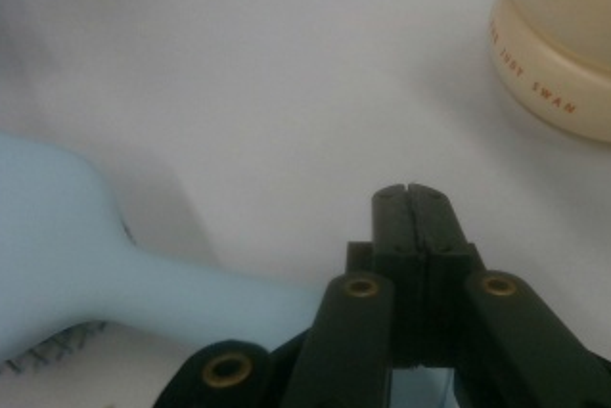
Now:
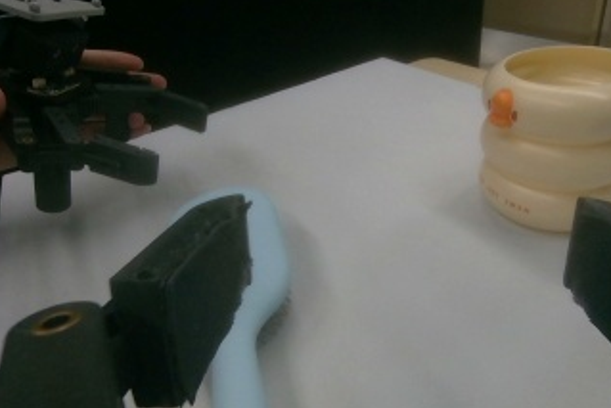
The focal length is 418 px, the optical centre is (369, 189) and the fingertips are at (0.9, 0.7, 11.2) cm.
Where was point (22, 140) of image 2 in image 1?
out of view
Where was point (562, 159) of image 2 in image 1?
out of view
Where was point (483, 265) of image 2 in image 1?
[485, 198]
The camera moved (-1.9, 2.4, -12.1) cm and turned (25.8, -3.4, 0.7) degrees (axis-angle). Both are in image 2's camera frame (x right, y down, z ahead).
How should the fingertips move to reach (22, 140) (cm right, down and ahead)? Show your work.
Same point in image 1: out of view, so can't triangulate
Estimated depth ≈ 24.6 cm
Right of the camera ≈ -20.7 cm
Down from the camera ≈ -2.9 cm
Offset = (right, down, depth) - fingertips = (-20.7, -2.9, 24.6) - (0.9, 0.7, 11.2) = (-21.6, -3.6, 13.4) cm
Is that point where the fingertips would close? no
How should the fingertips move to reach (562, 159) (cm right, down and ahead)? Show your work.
Same point in image 1: out of view, so can't triangulate
Estimated depth ≈ 24.5 cm
Right of the camera = (x - centre x) * depth / focal length = (562 - 369) * 24.5 / 418 = 11.3 cm
Down from the camera = (y - centre y) * depth / focal length = (159 - 189) * 24.5 / 418 = -1.8 cm
Offset = (right, down, depth) - fingertips = (11.3, -1.8, 24.5) - (0.9, 0.7, 11.2) = (10.4, -2.5, 13.3) cm
Is that point where the fingertips would close? no
